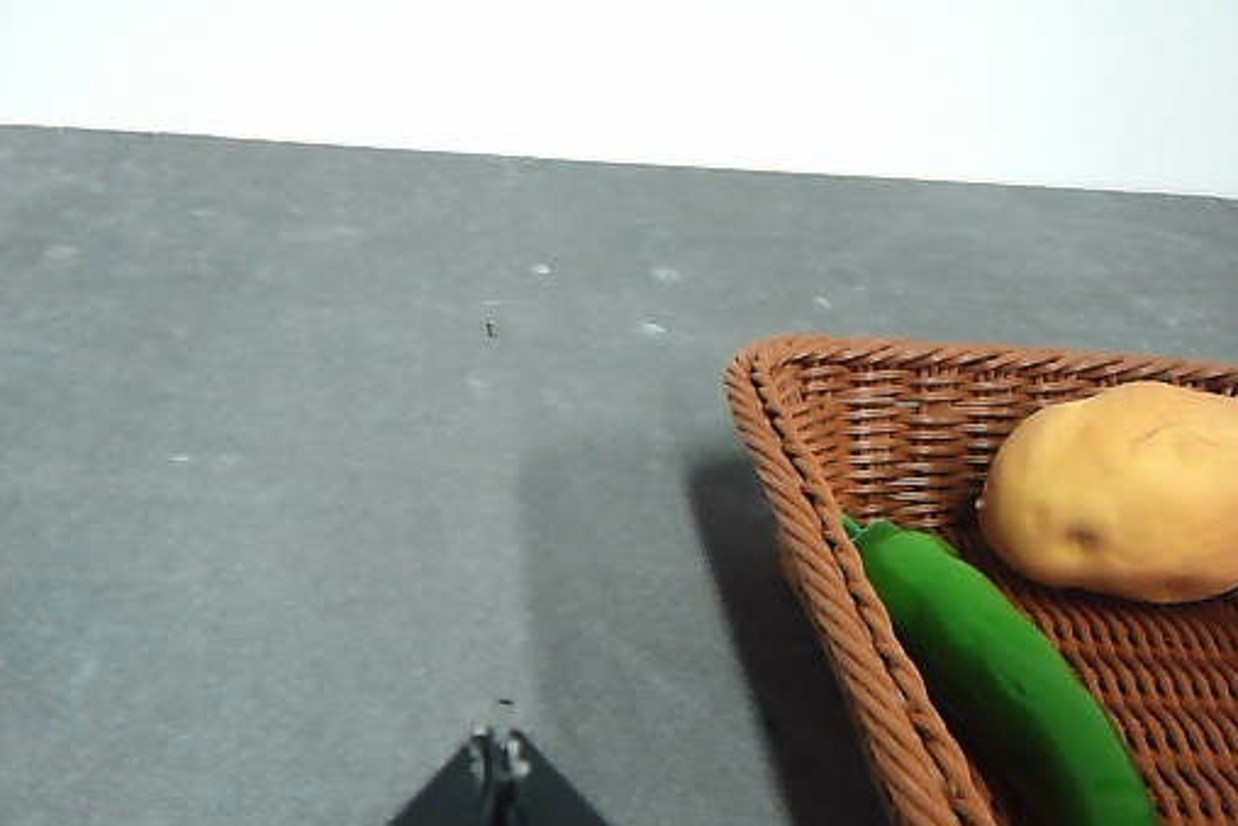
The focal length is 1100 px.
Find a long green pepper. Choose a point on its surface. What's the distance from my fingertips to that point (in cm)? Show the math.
Where the fingertips would meet: pixel (507, 810), depth ~ 12.3 cm
Long green pepper: pixel (1029, 717), depth ~ 25.7 cm
Ahead = object depth - fingertip depth = 25.7 - 12.3 = 13.4 cm
Right of the fingertips ~ 12.2 cm
Down from the fingertips ~ 1.0 cm
Total distance = sqrt(ahead**2 + right**2 + down**2) = sqrt(13.4**2 + 12.2**2 + 1.0**2) = 18.1 cm
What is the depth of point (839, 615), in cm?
24.3
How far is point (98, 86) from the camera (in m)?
0.701
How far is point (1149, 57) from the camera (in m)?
0.730
